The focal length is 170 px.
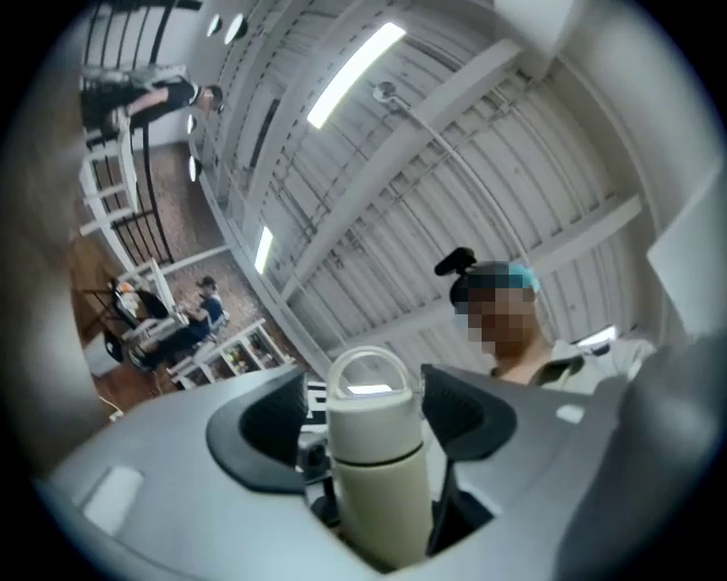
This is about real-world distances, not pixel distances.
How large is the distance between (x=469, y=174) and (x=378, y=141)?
3.481ft

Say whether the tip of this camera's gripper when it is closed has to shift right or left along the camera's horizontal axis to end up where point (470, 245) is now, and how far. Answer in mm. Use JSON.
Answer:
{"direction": "right", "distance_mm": 1058}

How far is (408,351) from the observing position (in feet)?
8.584

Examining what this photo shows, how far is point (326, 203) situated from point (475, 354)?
2938 mm

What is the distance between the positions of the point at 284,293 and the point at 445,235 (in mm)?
2989

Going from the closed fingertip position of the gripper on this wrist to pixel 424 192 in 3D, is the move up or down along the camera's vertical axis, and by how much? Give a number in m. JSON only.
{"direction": "up", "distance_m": 0.958}

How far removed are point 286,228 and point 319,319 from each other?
1934 mm

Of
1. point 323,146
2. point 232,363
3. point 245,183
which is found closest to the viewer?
point 323,146

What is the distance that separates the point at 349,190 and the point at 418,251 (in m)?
0.993

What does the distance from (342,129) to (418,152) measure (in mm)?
996

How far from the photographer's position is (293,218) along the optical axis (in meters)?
2.684

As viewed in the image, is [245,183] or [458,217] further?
[245,183]

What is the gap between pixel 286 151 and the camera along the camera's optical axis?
84.92 inches

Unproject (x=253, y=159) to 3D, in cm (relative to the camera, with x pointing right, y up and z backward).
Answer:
(-192.9, 213.3, -227.1)

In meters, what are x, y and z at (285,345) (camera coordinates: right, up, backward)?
(-1.746, -1.407, -3.430)

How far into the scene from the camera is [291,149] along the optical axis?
209.6cm

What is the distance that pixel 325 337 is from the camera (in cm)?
369.8

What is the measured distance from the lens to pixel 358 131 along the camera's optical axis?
155.1cm

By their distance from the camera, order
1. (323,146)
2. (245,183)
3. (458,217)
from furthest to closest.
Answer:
(245,183) > (323,146) > (458,217)

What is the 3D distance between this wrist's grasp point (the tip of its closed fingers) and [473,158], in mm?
1855

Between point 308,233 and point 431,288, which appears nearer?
point 431,288

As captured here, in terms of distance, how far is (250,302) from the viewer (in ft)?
10.964

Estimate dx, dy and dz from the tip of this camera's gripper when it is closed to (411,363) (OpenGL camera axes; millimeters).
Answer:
(795, -1357, -2600)

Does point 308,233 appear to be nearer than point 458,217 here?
No

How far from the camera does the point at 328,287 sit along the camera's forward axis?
2.936 meters

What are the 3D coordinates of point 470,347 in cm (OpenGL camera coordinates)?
(143.3, -89.7, -201.2)

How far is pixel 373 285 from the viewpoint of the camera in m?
2.397
